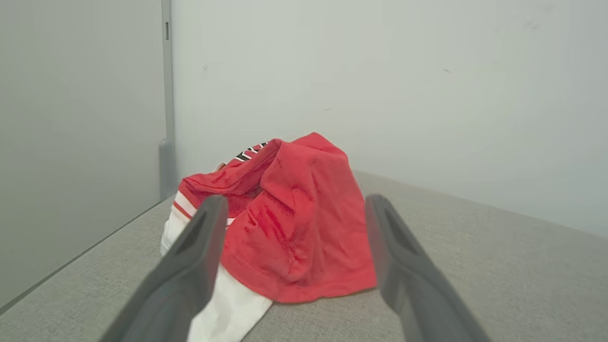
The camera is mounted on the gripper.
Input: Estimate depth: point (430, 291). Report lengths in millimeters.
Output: 69 millimeters
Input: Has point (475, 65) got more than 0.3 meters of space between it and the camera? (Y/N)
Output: Y
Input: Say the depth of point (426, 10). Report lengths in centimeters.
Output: 60.2 centimeters
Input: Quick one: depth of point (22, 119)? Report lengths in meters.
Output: 0.562 meters
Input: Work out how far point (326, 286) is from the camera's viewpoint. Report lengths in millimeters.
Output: 298 millimeters
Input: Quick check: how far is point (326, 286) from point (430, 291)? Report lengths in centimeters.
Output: 24.2 centimeters
